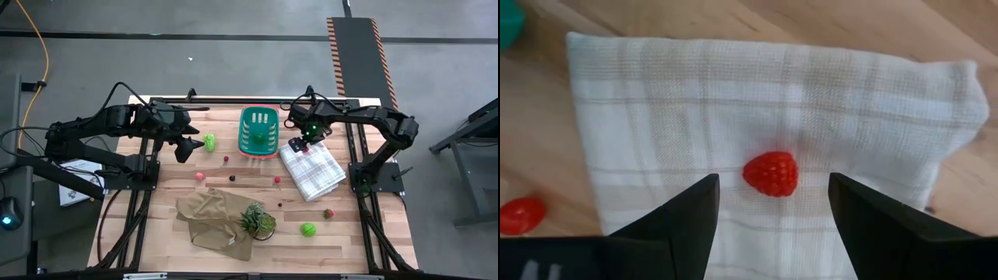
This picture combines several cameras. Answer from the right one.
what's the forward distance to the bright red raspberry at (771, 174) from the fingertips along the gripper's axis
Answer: 0.015 meters
